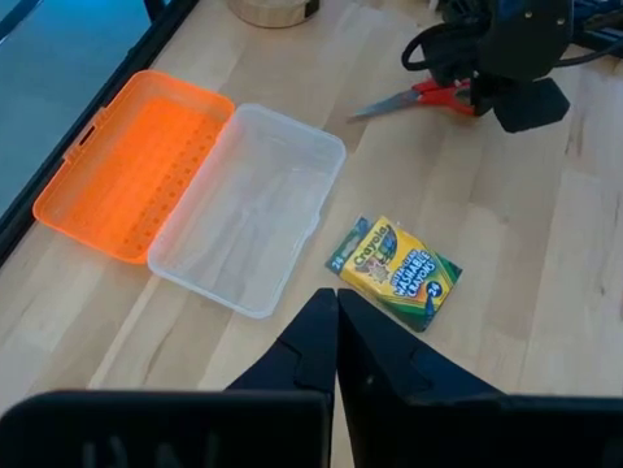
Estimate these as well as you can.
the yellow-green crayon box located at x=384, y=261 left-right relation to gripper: right
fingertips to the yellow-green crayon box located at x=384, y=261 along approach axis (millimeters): 284
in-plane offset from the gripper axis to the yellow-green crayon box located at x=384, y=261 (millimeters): right by 75, then down by 108
